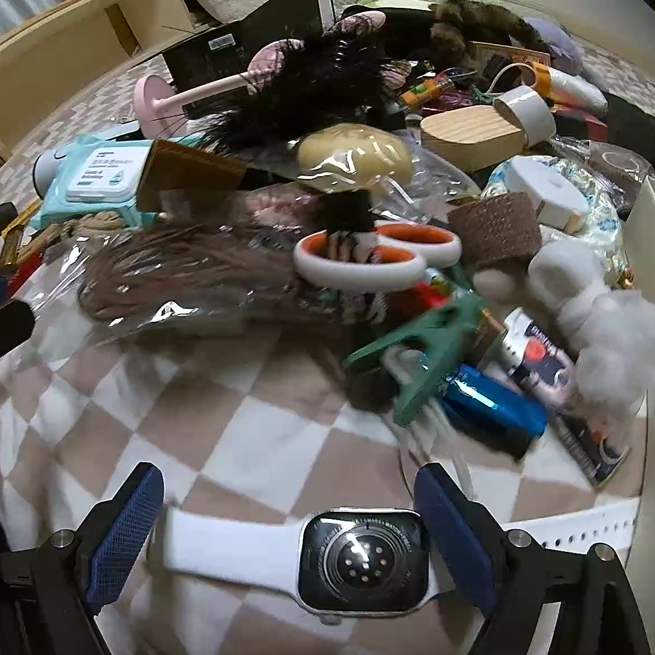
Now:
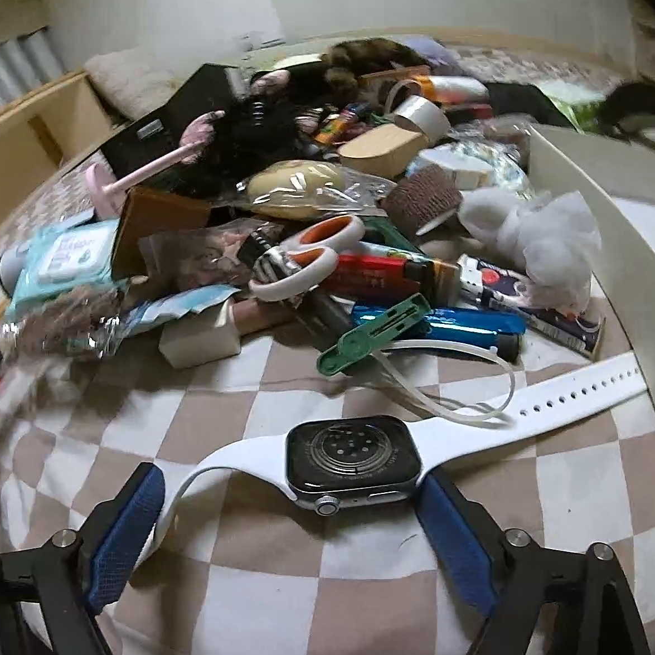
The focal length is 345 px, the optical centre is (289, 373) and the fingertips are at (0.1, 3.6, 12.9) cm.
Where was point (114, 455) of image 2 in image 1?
[110, 422]
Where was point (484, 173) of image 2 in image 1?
[576, 214]
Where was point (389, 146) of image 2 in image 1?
[480, 135]
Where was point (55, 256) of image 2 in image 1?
[87, 172]
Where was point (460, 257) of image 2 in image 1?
[512, 311]
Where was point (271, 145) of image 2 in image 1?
[341, 100]
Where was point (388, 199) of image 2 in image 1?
[455, 216]
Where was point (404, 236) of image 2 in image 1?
[461, 264]
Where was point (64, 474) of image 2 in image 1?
[55, 416]
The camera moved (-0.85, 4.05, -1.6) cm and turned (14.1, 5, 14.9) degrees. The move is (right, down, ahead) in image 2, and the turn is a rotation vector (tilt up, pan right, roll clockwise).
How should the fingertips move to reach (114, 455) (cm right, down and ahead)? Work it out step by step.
In image 1: (110, 422)
Lens distortion: noticeable, but triangulation still works here
Corrected for the turn = (110, 422) rotated by (-14.1, -5, -14.9) degrees = (85, 575)
Shift in y = 575 − 455 = 120 px
Pixels from centre = 575 − 373 = 202 px
Depth = (focal length × move down − pixels from centre × move ahead) ÷ shift = (345 × 4.05 − 202 × (-1.6)) ÷ 120 = (1397.25 − (-323.2)) ÷ 120 = 1720.45 ÷ 120 = 14.3 cm
Right of the camera ≈ -8.2 cm
Down from the camera ≈ 3.8 cm
Offset = (right, down, depth) − fingertips = (-8.2, 3.8, 14.3) − (0.1, 3.6, 12.9) = (-8.3, 0.2, 1.4) cm
Between the fingers? no
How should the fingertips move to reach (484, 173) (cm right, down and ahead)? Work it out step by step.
In image 1: (576, 214)
Lens distortion: too large to triangulate
Depth by eye ≈ 15.5 cm
Right of the camera ≈ 11.6 cm
Down from the camera ≈ -11.9 cm
Offset = (right, down, depth) − fingertips = (11.6, -11.9, 15.5) − (0.1, 3.6, 12.9) = (11.5, -15.5, 2.6) cm
Between the fingers? no
